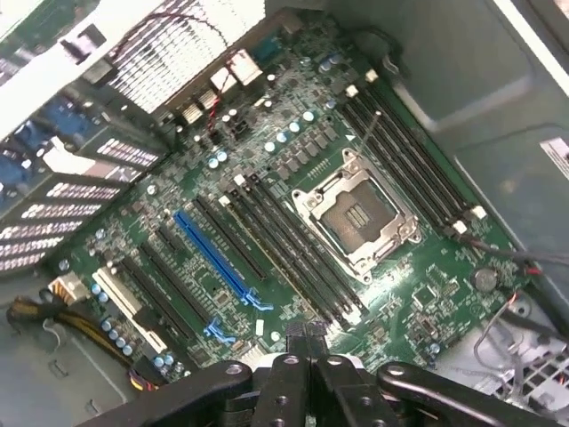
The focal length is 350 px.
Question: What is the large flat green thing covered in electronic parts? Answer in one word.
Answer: Motherboard

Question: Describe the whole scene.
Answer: The photo looks down into an open grey computer case with a green circuit board inside. The board has a square metal-framed socket, rows of long black slots and a blue slot, with some cables around the edges. Part of a black gripper shows at the bottom.

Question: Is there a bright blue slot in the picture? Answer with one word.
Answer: Yes

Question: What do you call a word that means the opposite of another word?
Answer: An antonym

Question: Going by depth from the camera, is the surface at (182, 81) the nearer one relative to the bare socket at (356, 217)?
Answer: yes

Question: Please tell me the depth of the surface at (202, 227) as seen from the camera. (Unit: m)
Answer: 0.300 metres

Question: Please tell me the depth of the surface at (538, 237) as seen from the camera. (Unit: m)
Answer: 0.272 metres

